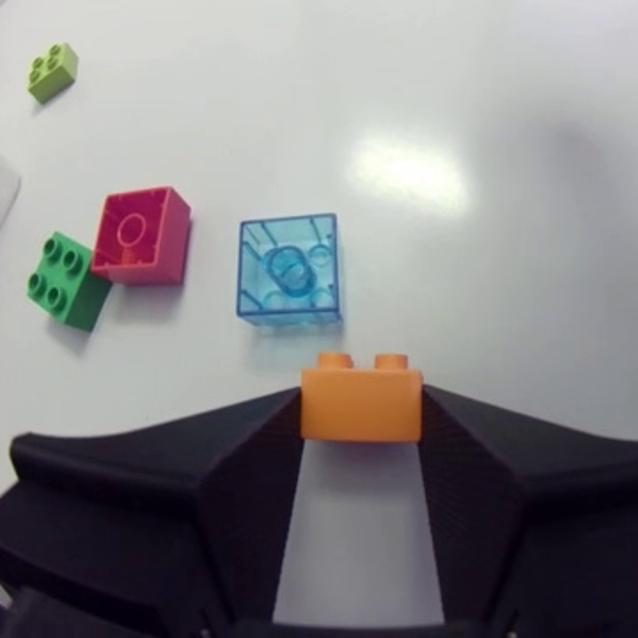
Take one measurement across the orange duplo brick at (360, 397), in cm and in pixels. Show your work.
Physical size ≈ 1.9 cm
Endpoints: (360, 369), (360, 442)
Size in the image = 442 - 369 = 73 px
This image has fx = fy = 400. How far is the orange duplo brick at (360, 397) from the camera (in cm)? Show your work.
Depth = focal length * physical size / size in the image = 400 * 1.9 / 73 = 10.4 cm
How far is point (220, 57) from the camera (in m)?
0.179
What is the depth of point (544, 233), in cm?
14.3
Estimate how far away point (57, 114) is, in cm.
18.2
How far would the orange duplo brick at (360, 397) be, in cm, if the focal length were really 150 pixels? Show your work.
Depth = focal length * physical size / size in the image = 150 * 1.9 / 73 = 3.9 cm
